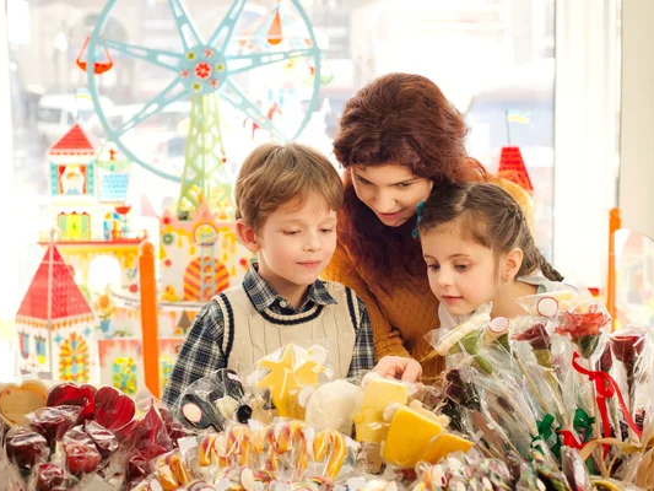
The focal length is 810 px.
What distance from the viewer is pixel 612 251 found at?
2.88 m

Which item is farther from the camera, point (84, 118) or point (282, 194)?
point (84, 118)

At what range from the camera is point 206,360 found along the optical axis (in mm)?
1534

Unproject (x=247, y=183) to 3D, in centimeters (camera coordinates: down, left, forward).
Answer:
(-12, 15, 153)

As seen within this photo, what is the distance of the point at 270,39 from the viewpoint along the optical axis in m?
3.15

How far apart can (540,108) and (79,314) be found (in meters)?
2.14

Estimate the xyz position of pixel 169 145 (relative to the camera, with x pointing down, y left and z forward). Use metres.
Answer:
(-0.44, 0.69, 3.53)

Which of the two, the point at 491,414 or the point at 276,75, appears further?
the point at 276,75

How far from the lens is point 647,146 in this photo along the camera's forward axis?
11.2ft

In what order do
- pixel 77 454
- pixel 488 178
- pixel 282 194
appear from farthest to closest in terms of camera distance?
pixel 488 178
pixel 282 194
pixel 77 454

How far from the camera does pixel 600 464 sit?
3.36 feet

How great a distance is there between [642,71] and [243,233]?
245cm

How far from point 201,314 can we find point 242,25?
216 cm

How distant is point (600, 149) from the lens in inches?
137

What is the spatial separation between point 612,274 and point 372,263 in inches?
53.1

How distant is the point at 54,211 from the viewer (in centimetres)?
311

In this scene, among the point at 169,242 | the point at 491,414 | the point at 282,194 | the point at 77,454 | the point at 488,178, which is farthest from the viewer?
the point at 169,242

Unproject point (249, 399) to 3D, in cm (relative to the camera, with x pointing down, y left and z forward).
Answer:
(22, 11, 113)

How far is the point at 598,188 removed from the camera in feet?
11.5

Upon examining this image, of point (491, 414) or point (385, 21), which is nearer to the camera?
point (491, 414)

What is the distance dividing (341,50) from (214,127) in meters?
0.84

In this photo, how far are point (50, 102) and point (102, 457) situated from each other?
290cm

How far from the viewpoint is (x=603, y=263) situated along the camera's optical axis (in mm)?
3364
